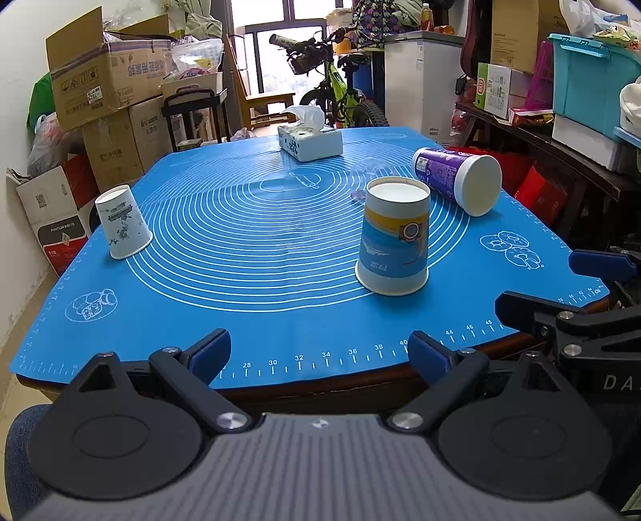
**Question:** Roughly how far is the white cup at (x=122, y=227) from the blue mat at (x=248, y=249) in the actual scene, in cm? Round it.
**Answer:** 16 centimeters.

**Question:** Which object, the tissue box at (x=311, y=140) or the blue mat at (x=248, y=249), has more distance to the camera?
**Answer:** The tissue box.

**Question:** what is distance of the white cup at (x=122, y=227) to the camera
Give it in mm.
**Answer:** 296 millimeters.

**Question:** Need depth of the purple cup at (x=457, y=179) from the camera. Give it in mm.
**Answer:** 312 millimeters.

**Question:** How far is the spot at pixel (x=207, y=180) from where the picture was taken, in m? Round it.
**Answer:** 0.48 meters.

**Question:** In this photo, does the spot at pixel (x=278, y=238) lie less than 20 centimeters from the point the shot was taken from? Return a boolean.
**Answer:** False

